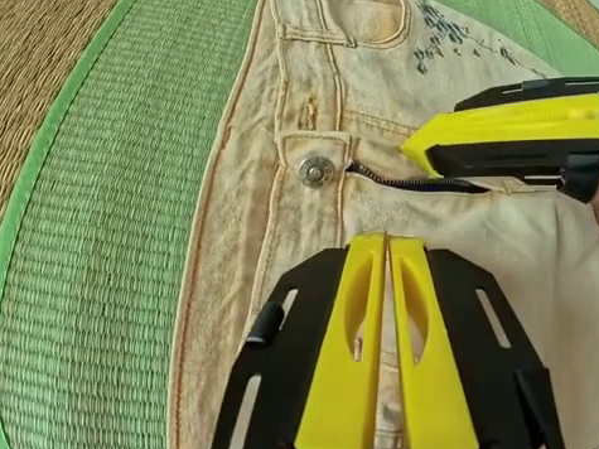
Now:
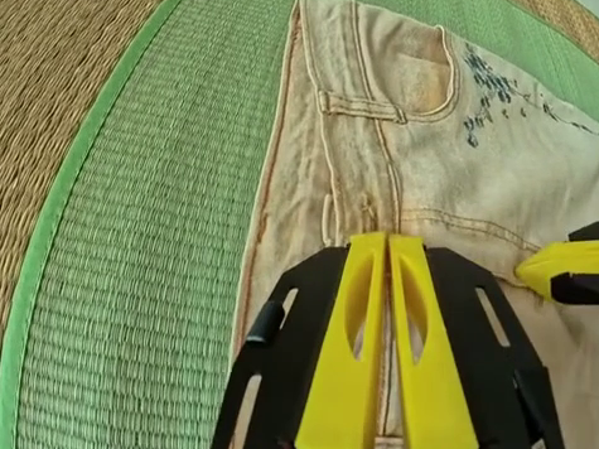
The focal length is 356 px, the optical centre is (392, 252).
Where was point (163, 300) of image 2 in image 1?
[137, 194]
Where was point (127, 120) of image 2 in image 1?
[117, 56]
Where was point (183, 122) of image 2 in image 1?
[164, 57]
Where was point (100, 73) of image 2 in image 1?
[94, 22]
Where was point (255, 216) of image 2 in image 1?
[221, 128]
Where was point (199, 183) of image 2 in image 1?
[176, 103]
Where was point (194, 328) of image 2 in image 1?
[163, 217]
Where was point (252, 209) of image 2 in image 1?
[219, 123]
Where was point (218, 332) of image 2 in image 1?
[183, 220]
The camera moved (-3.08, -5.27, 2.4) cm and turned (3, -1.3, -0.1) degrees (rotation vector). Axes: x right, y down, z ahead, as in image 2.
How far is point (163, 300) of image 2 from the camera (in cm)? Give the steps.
In image 1: (137, 194)
Lens distortion: too large to triangulate
Depth ≈ 17.0 cm
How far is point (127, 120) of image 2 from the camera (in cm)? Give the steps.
In image 1: (117, 56)
Lens distortion: too large to triangulate
Depth ≈ 19.1 cm
